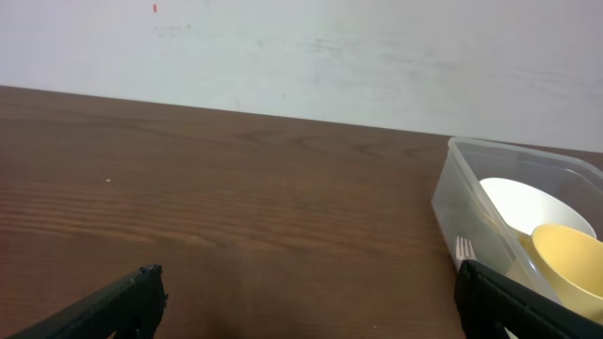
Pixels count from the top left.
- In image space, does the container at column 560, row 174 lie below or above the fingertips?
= above
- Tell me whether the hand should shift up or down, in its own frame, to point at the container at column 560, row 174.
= down
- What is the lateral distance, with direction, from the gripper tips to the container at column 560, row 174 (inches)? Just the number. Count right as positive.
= 13.2
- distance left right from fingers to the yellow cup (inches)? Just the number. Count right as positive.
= 9.0
